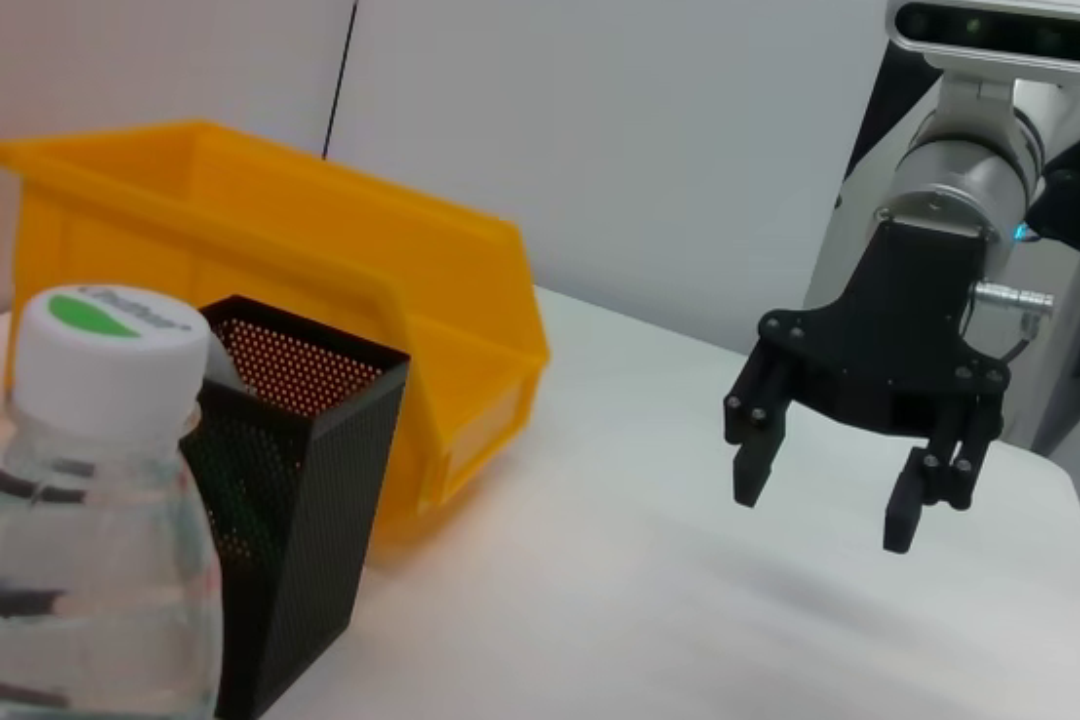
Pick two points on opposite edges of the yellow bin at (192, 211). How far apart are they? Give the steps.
Actual span ≈ 24.1 cm
Edges: (65, 137), (516, 429)
Apparent span = √((516 - 65)² + (429 - 137)²) = 537 px
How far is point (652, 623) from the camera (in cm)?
50.1
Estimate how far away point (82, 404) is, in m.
0.20
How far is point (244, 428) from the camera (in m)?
0.36
